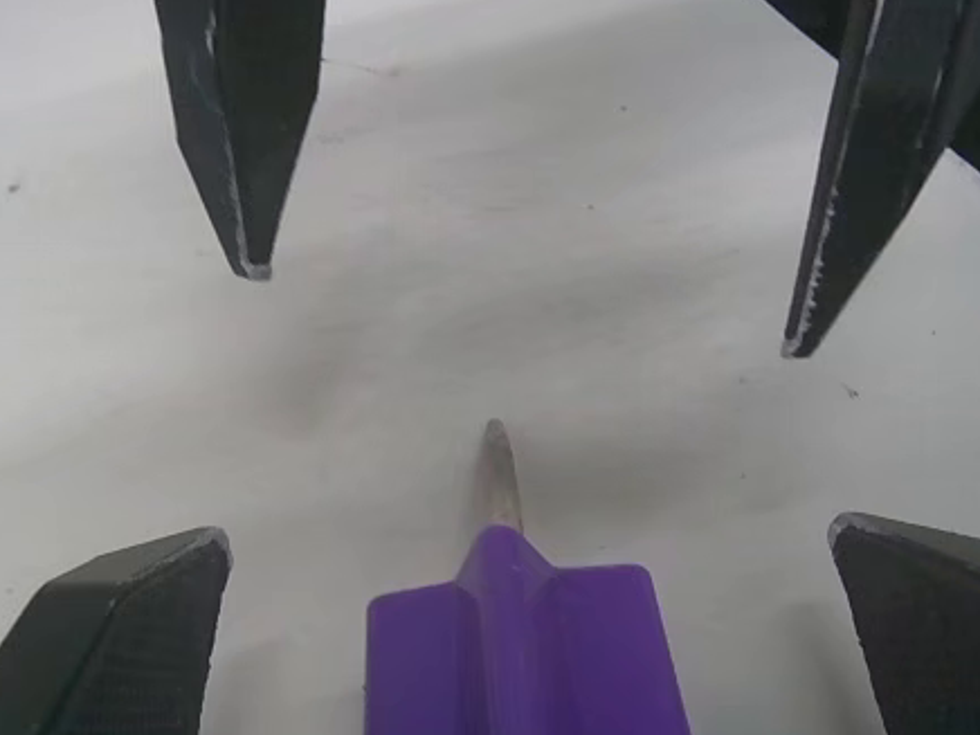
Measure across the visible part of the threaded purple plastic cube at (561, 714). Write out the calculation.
Real size ≈ 3.1 cm
Opposite edges: (367, 714), (684, 714)
Size in pixels = 684 − 367 = 317 px
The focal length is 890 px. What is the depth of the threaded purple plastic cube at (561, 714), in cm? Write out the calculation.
Distance = focal length × real size / size in pixels = 890 × 3.1 / 317 = 8.7 cm
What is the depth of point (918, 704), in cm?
8.2
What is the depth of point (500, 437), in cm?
13.7
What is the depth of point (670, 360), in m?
0.142
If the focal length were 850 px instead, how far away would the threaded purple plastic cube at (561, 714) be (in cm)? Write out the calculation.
Distance = focal length × real size / size in pixels = 850 × 3.1 / 317 = 8.3 cm
